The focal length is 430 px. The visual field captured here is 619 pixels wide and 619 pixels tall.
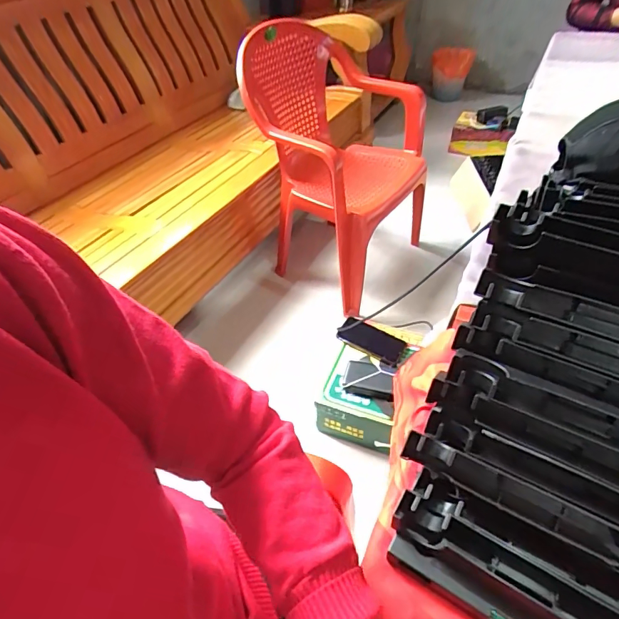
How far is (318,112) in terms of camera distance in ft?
4.776

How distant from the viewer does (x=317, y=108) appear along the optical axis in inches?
56.76

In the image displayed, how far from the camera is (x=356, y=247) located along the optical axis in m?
1.231

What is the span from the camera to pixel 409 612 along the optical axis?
32.8 cm

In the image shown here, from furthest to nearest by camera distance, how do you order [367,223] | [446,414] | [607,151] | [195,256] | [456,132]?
[456,132] > [195,256] > [367,223] > [607,151] > [446,414]

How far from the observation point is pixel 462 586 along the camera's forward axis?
32.0cm

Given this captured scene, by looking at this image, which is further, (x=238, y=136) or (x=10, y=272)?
(x=238, y=136)

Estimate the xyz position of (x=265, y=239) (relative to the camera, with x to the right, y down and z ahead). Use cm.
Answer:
(-15.6, -24.8, 153.8)

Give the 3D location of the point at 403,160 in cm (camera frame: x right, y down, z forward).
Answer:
(30.0, -47.6, 138.1)

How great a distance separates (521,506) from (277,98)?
4.206ft

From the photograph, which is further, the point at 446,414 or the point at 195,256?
the point at 195,256

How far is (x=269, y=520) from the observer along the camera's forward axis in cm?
28.7

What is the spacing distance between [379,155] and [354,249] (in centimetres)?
38.9

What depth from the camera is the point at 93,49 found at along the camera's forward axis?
1.461m

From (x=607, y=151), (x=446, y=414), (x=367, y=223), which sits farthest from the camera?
(x=367, y=223)

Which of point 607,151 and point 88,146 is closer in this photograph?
point 607,151

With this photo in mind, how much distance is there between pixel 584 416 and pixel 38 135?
155.9 centimetres

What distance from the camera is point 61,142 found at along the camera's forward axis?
54.55 inches

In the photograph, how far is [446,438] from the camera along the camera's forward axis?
366 millimetres

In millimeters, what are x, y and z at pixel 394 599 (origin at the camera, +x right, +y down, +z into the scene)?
(67, 226, 337)

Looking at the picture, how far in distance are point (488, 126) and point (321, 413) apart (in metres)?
1.654

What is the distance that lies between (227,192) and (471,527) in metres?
1.355

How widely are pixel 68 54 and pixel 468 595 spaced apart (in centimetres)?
173.8
